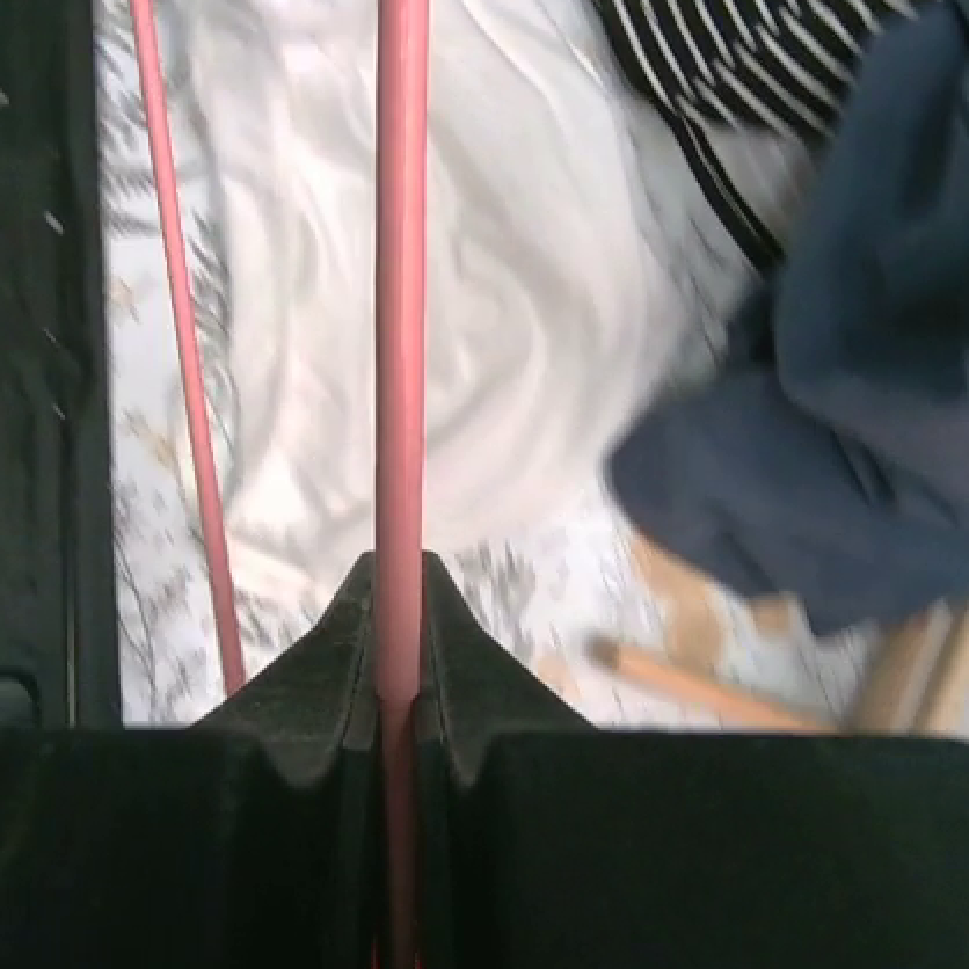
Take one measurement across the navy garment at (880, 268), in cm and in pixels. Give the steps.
Actual size: about 22.9 cm
Endpoints: (880, 38), (880, 617)
Size in pixels = 617 - 38 = 579 px
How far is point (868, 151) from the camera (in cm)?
32.1
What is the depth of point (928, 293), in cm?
30.7
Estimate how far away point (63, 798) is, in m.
0.03
